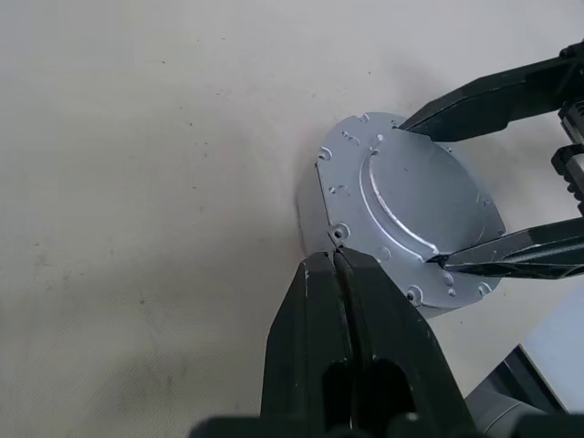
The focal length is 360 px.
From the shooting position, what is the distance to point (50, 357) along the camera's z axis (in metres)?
0.105

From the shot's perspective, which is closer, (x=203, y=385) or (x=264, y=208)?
(x=203, y=385)

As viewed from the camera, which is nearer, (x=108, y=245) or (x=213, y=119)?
(x=108, y=245)

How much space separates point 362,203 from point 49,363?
113 millimetres

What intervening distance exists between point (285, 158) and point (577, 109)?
12.4 cm

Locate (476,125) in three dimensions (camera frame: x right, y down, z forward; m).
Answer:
(0.084, -0.043, 0.162)

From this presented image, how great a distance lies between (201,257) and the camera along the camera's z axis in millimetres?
133

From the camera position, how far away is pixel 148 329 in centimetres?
11.6

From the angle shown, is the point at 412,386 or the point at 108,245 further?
the point at 108,245

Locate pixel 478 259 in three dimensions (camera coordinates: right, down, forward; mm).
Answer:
(65, 13, 125)

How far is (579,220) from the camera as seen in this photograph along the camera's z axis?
0.117 metres

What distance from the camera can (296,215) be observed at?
158 mm

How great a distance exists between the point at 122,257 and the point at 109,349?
0.098 feet

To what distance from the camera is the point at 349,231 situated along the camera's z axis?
127 mm

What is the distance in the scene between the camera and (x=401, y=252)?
131 mm

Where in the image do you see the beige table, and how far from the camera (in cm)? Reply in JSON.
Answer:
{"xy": [147, 182], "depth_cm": 13.7}

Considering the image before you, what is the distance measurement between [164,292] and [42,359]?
39mm

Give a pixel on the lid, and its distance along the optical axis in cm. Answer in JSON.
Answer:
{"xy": [405, 219], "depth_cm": 13.3}

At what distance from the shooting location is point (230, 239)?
14.0cm
